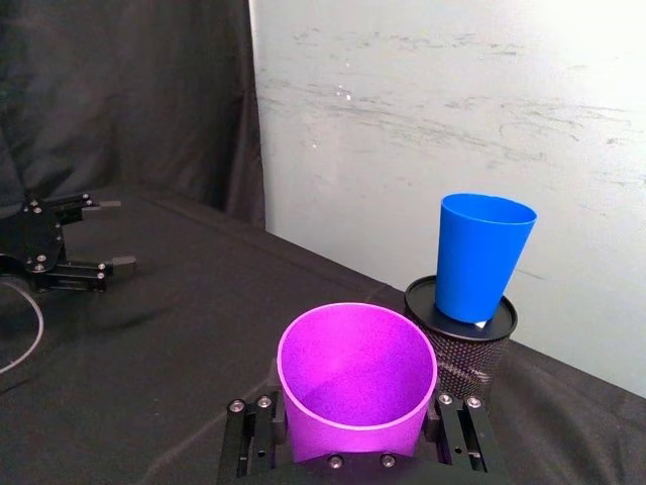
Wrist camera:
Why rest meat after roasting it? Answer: Resting lets the juices settle back into the meat, so less is lost when it is cut.
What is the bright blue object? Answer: It is a blue cup.
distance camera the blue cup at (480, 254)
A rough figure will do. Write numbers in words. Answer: twenty-six centimetres
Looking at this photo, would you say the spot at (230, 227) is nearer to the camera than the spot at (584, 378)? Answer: no
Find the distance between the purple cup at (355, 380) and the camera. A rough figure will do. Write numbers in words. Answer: seventeen centimetres
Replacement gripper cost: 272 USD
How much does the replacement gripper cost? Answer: 272 USD
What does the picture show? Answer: A robot gripper holds a purple cup over a black cloth, near a blue cup standing on a black mesh holder, with another gripper at the left.
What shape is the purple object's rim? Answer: Round
